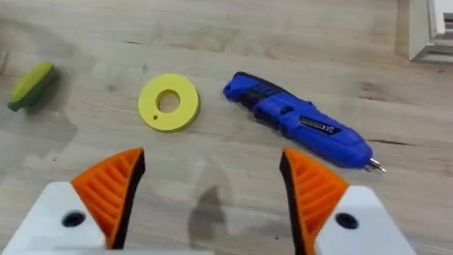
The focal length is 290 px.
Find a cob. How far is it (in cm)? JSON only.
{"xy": [32, 85], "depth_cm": 44.3}
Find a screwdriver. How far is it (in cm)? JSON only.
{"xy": [302, 123], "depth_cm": 36.9}
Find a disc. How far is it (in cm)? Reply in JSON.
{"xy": [169, 101], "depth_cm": 44.1}
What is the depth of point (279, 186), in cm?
39.3
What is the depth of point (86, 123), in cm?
44.8
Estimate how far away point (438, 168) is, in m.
0.38
